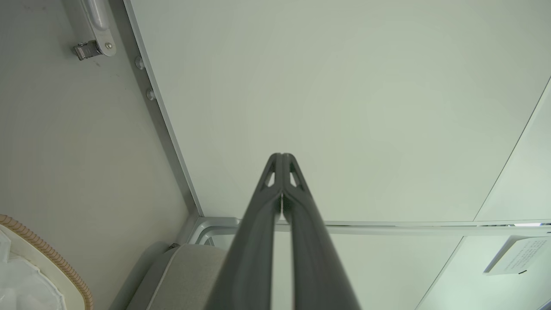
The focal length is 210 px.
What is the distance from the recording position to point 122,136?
59.6cm

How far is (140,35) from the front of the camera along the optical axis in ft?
1.842

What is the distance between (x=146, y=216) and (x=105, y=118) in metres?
0.338

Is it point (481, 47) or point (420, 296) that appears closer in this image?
point (481, 47)

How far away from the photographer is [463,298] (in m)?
1.028

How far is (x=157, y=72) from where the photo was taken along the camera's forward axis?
61.0cm

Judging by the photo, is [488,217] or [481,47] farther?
[488,217]

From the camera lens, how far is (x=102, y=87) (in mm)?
530

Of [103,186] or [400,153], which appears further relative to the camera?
[400,153]

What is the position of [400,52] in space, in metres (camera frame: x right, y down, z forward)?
(0.311, -0.237, 0.515)

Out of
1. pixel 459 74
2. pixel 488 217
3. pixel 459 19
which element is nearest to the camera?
pixel 459 19

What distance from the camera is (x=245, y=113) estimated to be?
2.142ft

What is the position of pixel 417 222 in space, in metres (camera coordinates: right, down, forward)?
(0.557, 0.298, 0.808)

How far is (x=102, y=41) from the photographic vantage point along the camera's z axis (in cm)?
45.3

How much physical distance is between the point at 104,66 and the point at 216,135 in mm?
352

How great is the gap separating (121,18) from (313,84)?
58.7 cm

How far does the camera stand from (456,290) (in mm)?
998

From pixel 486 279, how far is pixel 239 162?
1.274 m

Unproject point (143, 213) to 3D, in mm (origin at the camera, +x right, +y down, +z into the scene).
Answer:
(-432, 215, 667)

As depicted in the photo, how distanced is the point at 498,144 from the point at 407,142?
26.9 cm

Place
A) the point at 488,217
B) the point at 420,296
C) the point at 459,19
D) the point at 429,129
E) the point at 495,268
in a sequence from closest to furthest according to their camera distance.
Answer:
the point at 459,19 < the point at 429,129 < the point at 488,217 < the point at 495,268 < the point at 420,296

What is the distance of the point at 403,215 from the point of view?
0.798 metres

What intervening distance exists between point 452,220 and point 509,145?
13.66 inches
